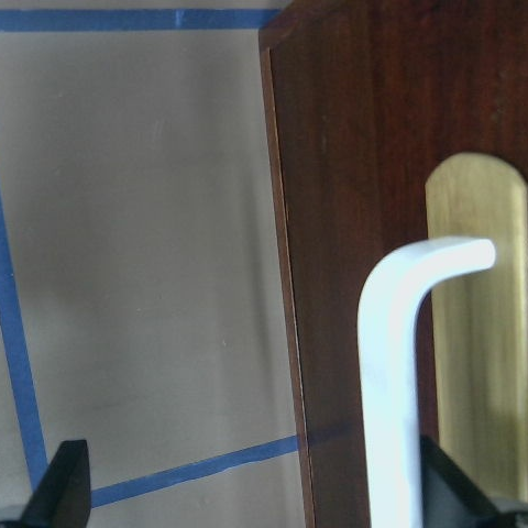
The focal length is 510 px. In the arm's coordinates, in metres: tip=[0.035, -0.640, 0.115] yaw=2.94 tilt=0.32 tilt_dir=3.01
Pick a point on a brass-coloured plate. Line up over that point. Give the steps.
Brass-coloured plate: at (480, 329)
Spot straight below the gripper: (157, 355)
Error right in the picture ≈ 0.060 m
Error up in the picture ≈ 0.039 m
Picture right, in the arm's axes = (cos(yaw), sin(yaw)) = (cos(2.94), sin(2.94)) = (-0.980, 0.200)
Picture up, in the arm's axes = (-sin(yaw), cos(yaw)) = (-0.200, -0.980)
Move = error right × picture right + error up × picture up = 0.060 × (-0.980, 0.200) + 0.039 × (-0.200, -0.980) = (-0.067, -0.026) m
Target = tip + move = (0.035, -0.640) + (-0.067, -0.026) = (-0.032, -0.666) m
Distance to move = √((-0.067)² + (-0.026)²) = 0.072 m
Lined up before the move (within 0.02 m)? 0.072 ≥ 0.02, so no
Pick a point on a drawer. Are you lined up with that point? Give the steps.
Drawer: at (341, 219)
Spot straight below the gripper: (157, 355)
Error right in the picture ≈ 0.068 m
Error up in the picture ≈ 0.071 m
Picture right, in the arm's axes = (cos(yaw), sin(yaw)) = (cos(2.94), sin(2.94)) = (-0.980, 0.200)
Picture up, in the arm's axes = (-sin(yaw), cos(yaw)) = (-0.200, -0.980)
Move = error right × picture right + error up × picture up = 0.068 × (-0.980, 0.200) + 0.071 × (-0.200, -0.980) = (-0.081, -0.056) m
Target = tip + move = (0.035, -0.640) + (-0.081, -0.056) = (-0.046, -0.696) m
Distance to move = √((-0.081)² + (-0.056)²) = 0.098 m
Lined up (within 0.02 m)? 0.098 ≥ 0.02, so no
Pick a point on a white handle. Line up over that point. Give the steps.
White handle: at (391, 374)
Spot straight below the gripper: (157, 355)
Error right in the picture ≈ 0.029 m
Error up in the picture ≈ 0.031 m, ignoring height (the point only appears below the landing spot because of the viewpoint)
Picture right, in the arm's axes = (cos(yaw), sin(yaw)) = (cos(2.94), sin(2.94)) = (-0.980, 0.200)
Picture up, in the arm's axes = (-sin(yaw), cos(yaw)) = (-0.200, -0.980)
Move = error right × picture right + error up × picture up = 0.029 × (-0.980, 0.200) + 0.031 × (-0.200, -0.980) = (-0.035, -0.025) m
Target = tip + move = (0.035, -0.640) + (-0.035, -0.025) = (0.000, -0.665) m
Distance to move = √((-0.035)² + (-0.025)²) = 0.043 m
Lined up before the move (within 0.02 m)? 0.043 ≥ 0.02, so no
